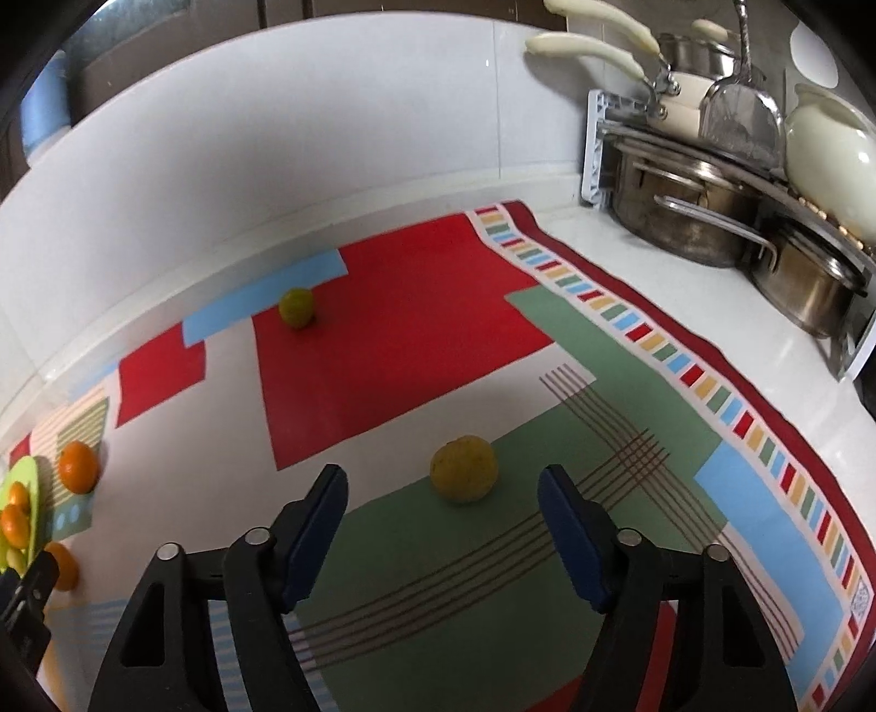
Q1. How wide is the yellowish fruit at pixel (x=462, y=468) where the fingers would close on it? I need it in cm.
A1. 2.8 cm

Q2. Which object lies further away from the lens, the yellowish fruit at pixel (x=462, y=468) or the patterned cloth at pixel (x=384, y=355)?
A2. The patterned cloth

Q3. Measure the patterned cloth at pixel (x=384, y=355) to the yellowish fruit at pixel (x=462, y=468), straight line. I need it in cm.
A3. 10.1 cm

